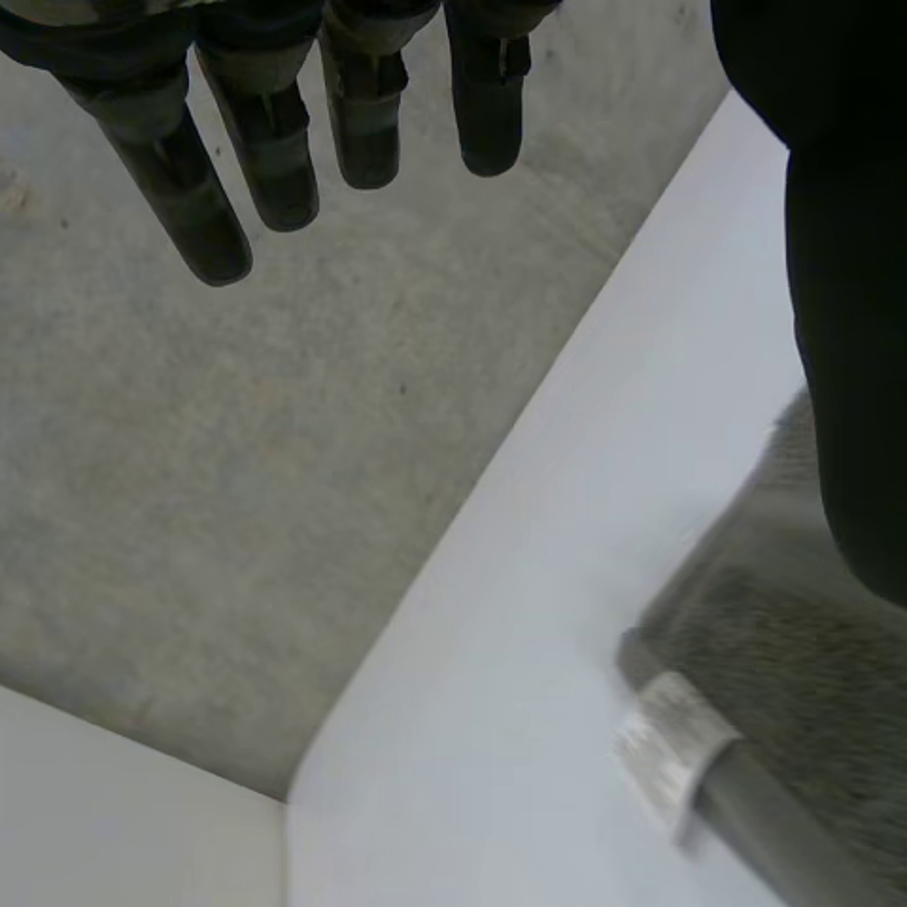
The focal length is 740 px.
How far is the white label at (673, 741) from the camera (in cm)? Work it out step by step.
Physical size ≈ 4.0 cm
Endpoints: (641, 796), (701, 696)
Apparent size = sqrt((701 - 641)^2 + (796 - 696)^2) = 117 px
Distance = focal length * physical size / apparent size = 740 * 4.0 / 117 = 25.3 cm
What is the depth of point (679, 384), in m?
0.445
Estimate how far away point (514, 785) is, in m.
0.358
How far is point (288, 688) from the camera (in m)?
0.642
